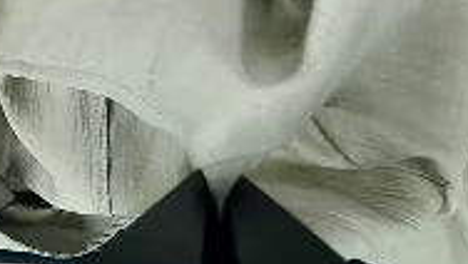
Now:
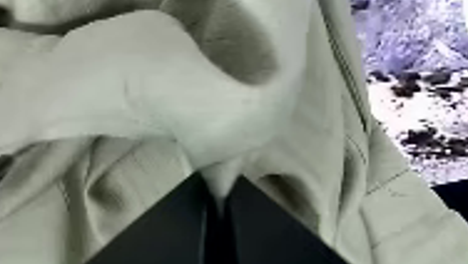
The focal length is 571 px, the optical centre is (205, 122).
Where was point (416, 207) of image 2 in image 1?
out of view
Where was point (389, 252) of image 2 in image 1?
out of view
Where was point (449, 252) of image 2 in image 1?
out of view
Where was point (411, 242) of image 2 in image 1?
out of view
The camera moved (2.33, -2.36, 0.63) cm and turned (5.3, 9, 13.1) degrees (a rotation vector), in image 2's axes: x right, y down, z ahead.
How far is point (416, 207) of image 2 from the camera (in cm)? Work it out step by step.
Same point in image 1: out of view, so can't triangulate
Depth ≈ 33.1 cm
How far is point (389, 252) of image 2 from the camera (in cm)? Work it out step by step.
Same point in image 1: out of view, so can't triangulate
Depth ≈ 33.6 cm
